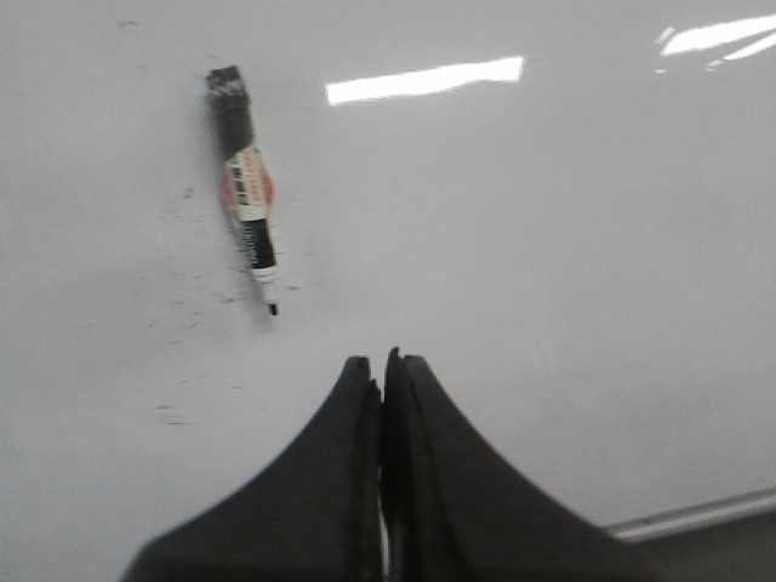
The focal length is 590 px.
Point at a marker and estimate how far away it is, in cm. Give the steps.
Location: (246, 187)
Edge pixels: (230, 67), (263, 299)
Apparent span = sqrt((263 - 230)**2 + (299 - 67)**2) = 234 px
Actual span ~ 13.6 cm
Distance from the camera = focal length * actual span / apparent span = 590 * 13.6 / 234 = 34.3 cm
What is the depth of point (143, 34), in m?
0.322
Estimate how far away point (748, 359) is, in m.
0.425
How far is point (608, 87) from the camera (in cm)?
36.8
